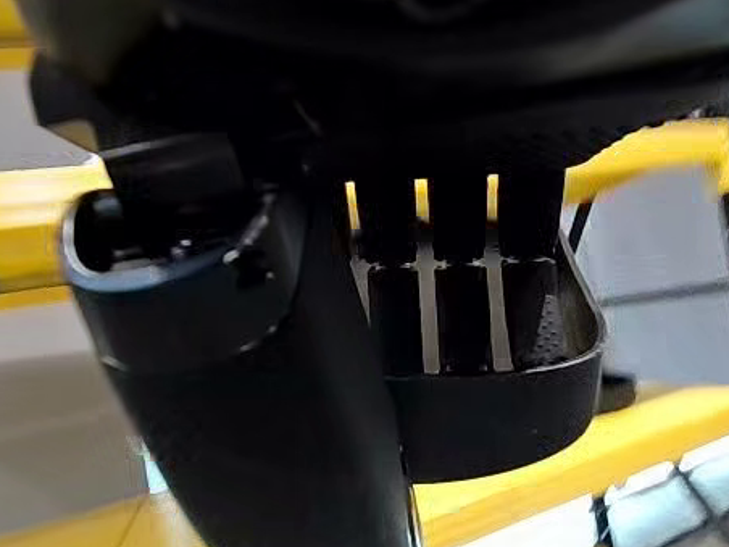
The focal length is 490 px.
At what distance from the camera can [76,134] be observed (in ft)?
0.22

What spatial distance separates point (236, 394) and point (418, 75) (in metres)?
0.04

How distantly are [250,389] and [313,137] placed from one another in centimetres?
3.2

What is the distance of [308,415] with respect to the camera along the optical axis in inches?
2.59

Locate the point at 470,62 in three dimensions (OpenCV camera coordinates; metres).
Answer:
(0.011, -0.022, 0.050)

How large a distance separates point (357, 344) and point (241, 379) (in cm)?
1.7

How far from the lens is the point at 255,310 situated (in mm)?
59

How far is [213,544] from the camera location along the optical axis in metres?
0.08

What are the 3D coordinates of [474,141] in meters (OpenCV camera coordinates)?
(0.014, -0.017, 0.061)

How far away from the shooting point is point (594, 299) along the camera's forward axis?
0.328ft

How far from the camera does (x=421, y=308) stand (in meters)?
0.10

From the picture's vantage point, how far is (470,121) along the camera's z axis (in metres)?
0.06

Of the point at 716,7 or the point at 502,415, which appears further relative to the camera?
the point at 502,415

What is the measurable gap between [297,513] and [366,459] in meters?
0.01

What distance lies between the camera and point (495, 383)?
83 mm

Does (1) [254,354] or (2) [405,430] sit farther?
(2) [405,430]

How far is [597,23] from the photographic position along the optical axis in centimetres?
4.5

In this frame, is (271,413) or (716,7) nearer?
(716,7)

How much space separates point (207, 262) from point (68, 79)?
0.03 meters

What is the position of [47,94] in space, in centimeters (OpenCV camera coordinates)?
(-3.8, -2.1, 6.2)
